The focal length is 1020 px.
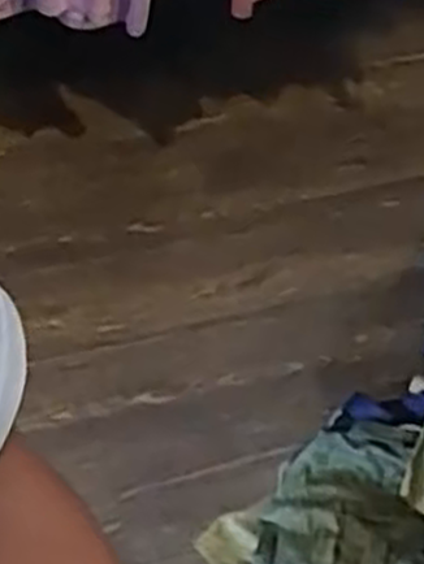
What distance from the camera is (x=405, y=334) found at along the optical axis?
5.762ft

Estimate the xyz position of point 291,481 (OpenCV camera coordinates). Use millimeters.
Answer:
(115, 291, 1584)

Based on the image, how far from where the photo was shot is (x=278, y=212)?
192.1 cm

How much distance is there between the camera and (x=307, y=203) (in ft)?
6.33

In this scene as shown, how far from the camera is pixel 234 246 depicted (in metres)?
1.85

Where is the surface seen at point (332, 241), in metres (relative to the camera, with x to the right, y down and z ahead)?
(0.214, -0.075, 1.866)

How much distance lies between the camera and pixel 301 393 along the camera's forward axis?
172.0 cm

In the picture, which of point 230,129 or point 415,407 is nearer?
point 415,407

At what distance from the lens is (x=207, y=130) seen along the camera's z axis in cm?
199.5

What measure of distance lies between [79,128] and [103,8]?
39.9 cm

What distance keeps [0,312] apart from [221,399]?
129.8cm

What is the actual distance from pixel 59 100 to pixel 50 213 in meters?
0.30

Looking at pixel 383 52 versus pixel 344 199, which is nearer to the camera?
pixel 344 199

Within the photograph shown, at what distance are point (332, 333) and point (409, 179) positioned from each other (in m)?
0.37

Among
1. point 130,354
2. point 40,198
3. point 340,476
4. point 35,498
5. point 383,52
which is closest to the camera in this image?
point 35,498

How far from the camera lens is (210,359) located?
1.75 metres

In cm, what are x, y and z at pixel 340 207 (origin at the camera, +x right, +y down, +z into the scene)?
(23.8, -14.1, 193.2)

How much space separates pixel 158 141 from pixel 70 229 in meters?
0.27

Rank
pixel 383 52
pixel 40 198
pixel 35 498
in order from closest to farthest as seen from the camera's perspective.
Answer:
pixel 35 498, pixel 40 198, pixel 383 52

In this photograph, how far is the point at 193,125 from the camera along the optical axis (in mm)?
1988

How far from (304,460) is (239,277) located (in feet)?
1.20

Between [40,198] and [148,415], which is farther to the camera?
[40,198]

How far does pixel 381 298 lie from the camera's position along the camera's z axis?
1.79 m
